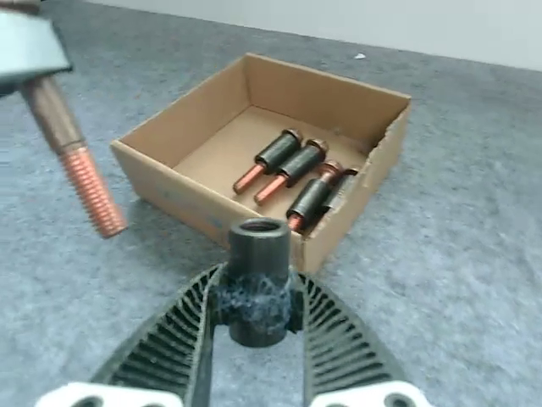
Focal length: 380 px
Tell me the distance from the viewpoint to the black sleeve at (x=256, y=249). Its depth is about 100 millimeters.
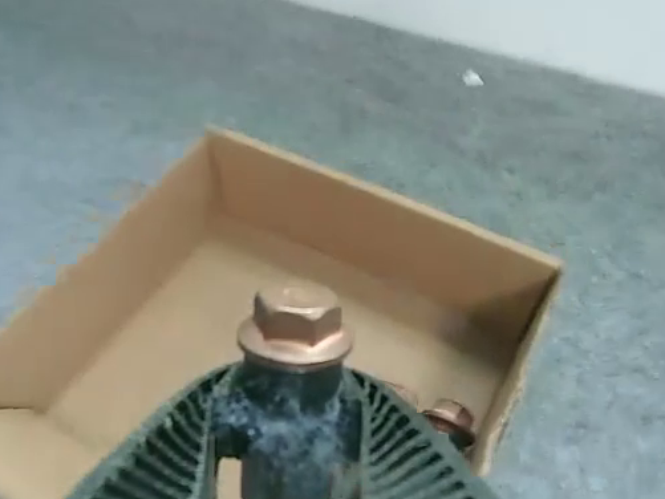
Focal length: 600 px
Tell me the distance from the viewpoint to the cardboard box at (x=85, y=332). Its depth is about 230 millimeters.
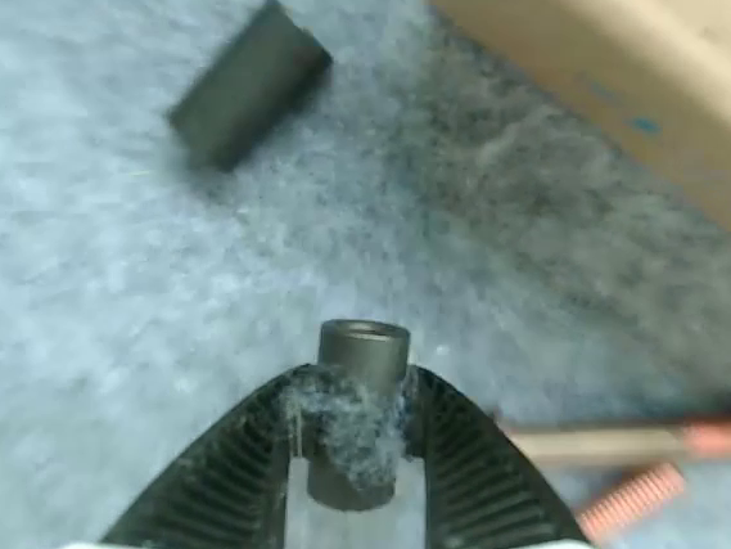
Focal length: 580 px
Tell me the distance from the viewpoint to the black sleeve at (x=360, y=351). Its depth is about 104 millimeters.
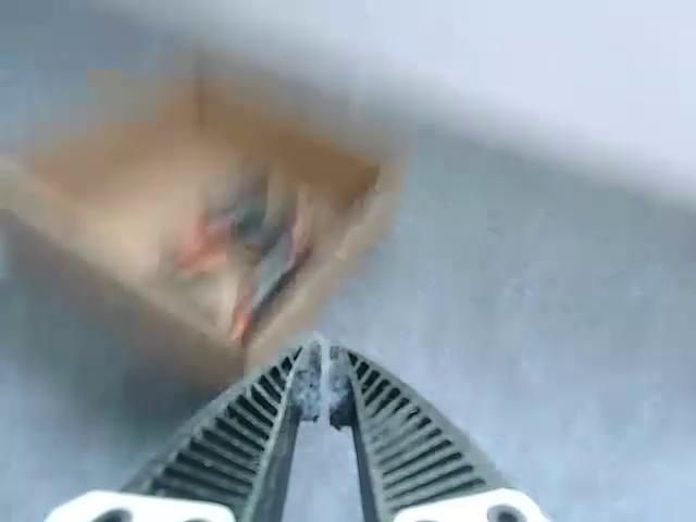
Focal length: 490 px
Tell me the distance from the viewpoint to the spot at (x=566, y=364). Its depth is about 260 millimeters.
